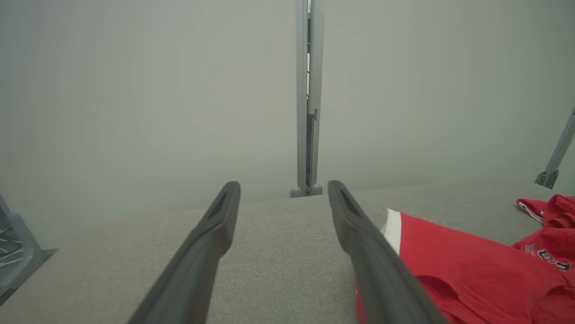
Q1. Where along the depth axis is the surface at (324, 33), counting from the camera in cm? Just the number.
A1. 60.0

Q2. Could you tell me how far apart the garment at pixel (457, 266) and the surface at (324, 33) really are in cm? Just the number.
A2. 61.6

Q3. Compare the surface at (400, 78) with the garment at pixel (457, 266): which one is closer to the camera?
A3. garment at pixel (457, 266)

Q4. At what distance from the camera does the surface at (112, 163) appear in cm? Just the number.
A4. 65.0

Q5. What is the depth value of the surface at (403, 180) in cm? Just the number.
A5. 82.5

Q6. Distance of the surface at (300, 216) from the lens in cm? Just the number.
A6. 41.2

